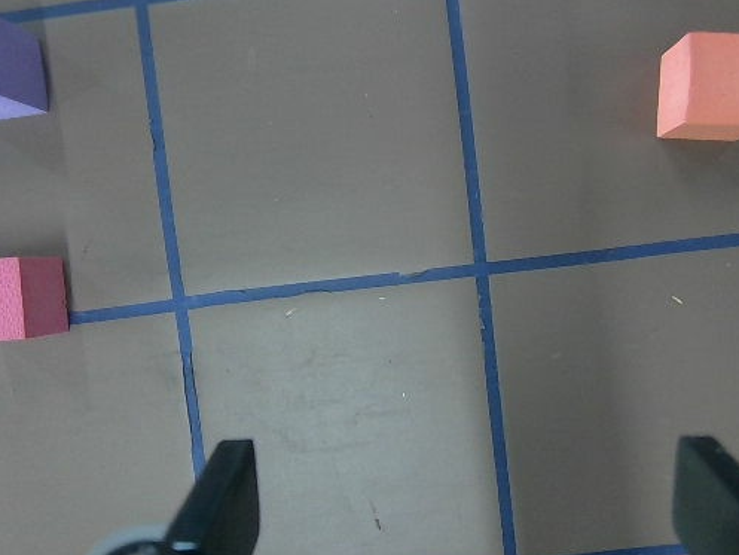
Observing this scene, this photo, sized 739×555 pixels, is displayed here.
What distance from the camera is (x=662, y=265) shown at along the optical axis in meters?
0.521

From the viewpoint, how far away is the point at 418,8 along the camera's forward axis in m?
0.530

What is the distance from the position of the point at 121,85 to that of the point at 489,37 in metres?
0.288

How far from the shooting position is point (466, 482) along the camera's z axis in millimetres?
544

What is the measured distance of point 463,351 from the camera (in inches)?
21.23

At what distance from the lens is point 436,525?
1.799 feet

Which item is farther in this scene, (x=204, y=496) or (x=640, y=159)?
(x=640, y=159)

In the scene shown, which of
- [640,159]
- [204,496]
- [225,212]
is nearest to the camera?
[204,496]

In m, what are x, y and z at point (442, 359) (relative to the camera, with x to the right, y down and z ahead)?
(0.057, 0.064, 0.541)

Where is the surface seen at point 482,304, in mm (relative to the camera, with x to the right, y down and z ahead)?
(88, 21, 536)

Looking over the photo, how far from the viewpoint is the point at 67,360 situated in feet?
1.876

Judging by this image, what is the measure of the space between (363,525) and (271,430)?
10.6 centimetres

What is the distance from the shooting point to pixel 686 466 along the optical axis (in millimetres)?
133

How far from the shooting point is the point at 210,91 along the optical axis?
1.802 feet

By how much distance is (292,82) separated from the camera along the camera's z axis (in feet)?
1.779

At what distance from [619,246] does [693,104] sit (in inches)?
4.62

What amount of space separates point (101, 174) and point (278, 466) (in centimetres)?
26.9

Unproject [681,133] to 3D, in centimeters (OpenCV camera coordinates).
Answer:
(22.6, -10.5, 49.1)

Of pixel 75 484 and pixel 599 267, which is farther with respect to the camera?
pixel 75 484

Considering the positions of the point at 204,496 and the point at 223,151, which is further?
the point at 223,151

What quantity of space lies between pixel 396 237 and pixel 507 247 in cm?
8.7

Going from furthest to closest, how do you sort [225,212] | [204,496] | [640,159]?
1. [225,212]
2. [640,159]
3. [204,496]

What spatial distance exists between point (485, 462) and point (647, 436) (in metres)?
0.128
